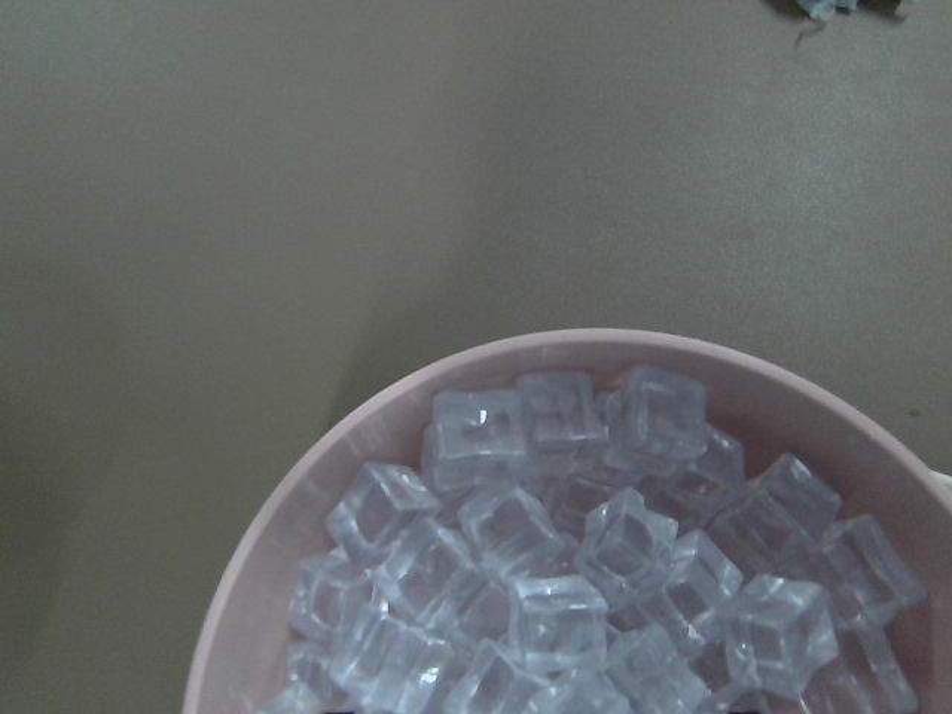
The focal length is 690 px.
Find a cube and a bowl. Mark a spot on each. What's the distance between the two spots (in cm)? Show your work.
Cube: at (388, 497), depth: about 19.8 cm
Bowl: at (778, 412), depth: about 17.7 cm
Gap across the image: about 10.6 cm
Depth gap = 19.8 - 17.7 = 2.1 cm
Straight-line distance = sqrt(gap across the image^2 + depth gap^2) = sqrt(10.6^2 + 2.1^2) = 10.8 cm
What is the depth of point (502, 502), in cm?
20.4
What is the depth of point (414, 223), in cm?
29.7
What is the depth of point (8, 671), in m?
0.284
